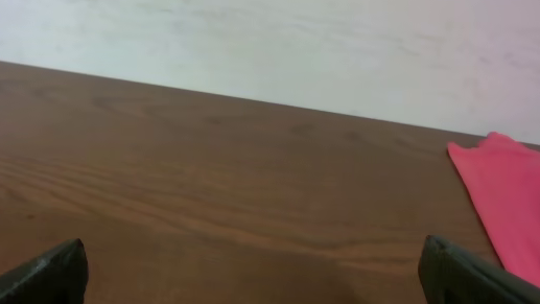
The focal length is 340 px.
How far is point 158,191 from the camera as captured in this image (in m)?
0.37

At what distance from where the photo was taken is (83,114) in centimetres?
49.5

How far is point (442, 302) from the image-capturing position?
8.9 cm

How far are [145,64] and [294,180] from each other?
14.59 inches

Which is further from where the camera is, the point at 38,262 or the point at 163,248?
the point at 163,248

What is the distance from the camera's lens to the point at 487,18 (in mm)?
518

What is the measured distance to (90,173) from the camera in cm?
38.1

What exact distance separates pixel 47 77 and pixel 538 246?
30.24 inches

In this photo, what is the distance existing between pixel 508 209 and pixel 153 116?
0.50 m

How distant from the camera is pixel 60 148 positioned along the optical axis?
1.361 feet

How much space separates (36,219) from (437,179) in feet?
1.56

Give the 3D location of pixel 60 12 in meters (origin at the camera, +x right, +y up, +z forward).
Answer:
(-0.377, 0.251, 0.575)

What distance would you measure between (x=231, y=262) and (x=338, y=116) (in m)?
0.37

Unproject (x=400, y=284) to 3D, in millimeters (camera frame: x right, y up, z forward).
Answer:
(116, -118, 312)

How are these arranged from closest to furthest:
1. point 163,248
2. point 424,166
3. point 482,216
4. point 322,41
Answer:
point 163,248 < point 482,216 < point 424,166 < point 322,41

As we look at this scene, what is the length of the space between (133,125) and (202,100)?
14.0cm

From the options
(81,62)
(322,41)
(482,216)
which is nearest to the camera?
(482,216)

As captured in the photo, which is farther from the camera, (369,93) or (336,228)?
(369,93)

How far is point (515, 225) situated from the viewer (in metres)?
0.41

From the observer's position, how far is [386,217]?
38.9 cm

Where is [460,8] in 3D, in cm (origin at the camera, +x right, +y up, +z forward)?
(28.4, 21.5, 51.4)

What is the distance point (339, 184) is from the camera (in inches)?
16.91

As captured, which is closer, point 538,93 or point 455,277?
point 455,277
